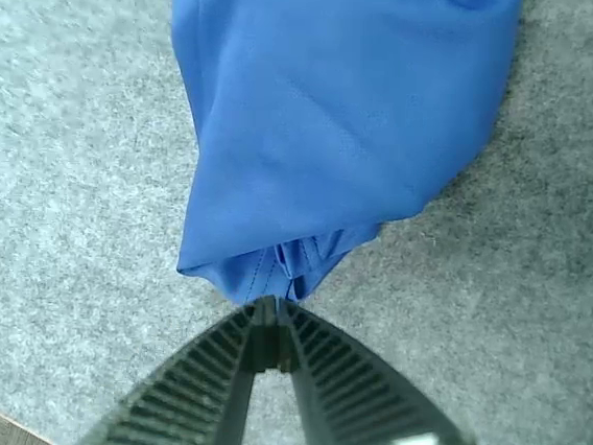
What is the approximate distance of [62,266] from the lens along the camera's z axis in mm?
268

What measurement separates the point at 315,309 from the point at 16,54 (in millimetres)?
220

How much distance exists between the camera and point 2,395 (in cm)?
27.5

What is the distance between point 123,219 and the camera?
0.259 metres

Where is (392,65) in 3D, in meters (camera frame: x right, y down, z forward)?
(0.033, -0.055, 0.165)

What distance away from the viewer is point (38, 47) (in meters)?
0.267

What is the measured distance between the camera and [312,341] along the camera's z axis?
113mm

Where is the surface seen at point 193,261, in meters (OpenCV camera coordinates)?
(-0.047, 0.018, 0.218)

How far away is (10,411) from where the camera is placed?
274 mm

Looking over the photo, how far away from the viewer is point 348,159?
0.583 feet

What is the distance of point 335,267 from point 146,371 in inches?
4.70

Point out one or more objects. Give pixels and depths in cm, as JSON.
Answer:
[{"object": "blue shirt", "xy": [337, 124], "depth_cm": 17.5}]

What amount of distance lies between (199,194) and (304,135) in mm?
56

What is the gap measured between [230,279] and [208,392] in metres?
0.130

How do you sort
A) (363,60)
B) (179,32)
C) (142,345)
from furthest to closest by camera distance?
(142,345)
(179,32)
(363,60)

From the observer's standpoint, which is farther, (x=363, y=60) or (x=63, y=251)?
(x=63, y=251)

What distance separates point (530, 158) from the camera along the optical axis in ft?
0.702

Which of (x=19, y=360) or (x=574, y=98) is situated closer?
(x=574, y=98)
